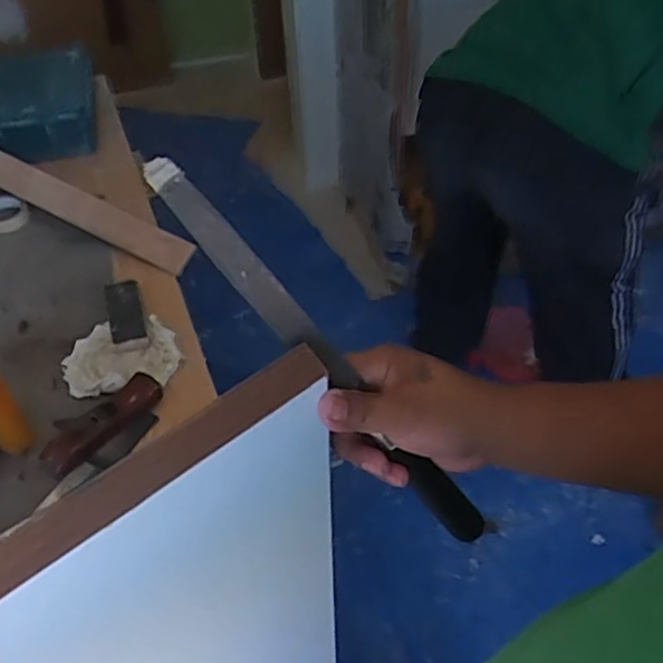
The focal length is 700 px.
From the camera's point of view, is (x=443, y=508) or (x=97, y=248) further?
(x=97, y=248)

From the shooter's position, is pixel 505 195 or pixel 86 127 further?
pixel 86 127

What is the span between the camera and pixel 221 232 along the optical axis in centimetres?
36.5

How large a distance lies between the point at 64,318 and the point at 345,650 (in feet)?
2.695

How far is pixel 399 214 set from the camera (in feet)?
6.101

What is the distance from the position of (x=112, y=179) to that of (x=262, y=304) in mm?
1302

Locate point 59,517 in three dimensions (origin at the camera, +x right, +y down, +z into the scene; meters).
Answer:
(-0.126, 0.086, 0.321)

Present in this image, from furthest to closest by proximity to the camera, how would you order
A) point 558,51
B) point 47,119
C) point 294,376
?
point 47,119 > point 558,51 > point 294,376

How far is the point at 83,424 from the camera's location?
99.1 cm

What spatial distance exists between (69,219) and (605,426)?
1171 millimetres

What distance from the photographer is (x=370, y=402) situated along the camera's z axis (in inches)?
16.05

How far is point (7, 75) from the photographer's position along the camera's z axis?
1575mm

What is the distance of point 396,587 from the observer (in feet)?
4.660

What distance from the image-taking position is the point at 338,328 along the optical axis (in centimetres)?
197.9

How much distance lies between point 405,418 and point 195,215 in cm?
16.5

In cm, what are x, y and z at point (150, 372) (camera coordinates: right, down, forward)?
(-28.3, 6.4, 109.0)

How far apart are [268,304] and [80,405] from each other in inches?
30.53

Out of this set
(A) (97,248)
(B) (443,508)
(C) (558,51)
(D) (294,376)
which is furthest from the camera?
(A) (97,248)

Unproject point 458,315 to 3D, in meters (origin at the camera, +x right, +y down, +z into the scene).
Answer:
(0.330, -0.041, 1.840)

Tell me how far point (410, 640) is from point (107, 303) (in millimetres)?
874

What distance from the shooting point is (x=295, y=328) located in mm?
398

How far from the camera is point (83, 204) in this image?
4.387ft

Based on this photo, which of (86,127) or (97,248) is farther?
(86,127)
